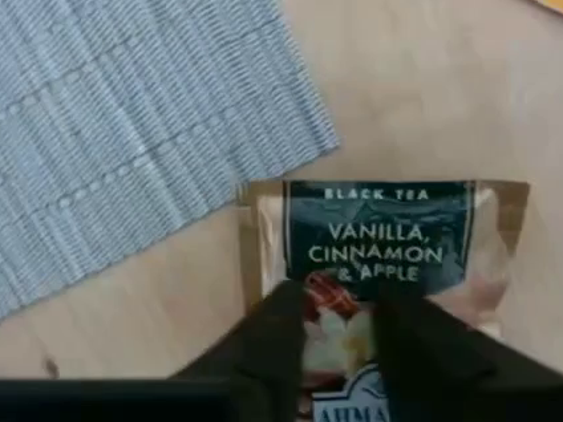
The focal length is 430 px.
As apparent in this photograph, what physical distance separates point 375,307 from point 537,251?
39 mm

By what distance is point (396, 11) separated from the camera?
0.09 meters

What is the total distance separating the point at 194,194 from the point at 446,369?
58 mm

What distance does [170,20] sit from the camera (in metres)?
0.09

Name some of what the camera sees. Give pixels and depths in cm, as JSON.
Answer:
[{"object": "vanilla-cinnamon black tea sachet", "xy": [391, 275], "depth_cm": 8.7}]

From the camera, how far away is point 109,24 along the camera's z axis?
0.09 metres

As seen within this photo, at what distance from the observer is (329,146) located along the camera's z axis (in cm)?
9.1

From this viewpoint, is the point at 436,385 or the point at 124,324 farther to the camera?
the point at 124,324

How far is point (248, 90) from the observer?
88 mm

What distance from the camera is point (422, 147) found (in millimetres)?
91

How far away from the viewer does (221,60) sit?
8.7 cm

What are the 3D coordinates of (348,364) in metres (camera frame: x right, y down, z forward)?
(0.014, 0.032, 0.088)

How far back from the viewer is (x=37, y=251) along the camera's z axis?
92 millimetres

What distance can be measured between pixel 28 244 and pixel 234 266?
0.143 ft

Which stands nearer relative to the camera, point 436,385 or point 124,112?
point 436,385

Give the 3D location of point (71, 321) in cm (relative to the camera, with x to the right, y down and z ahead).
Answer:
(-4.4, 2.3, 9.0)
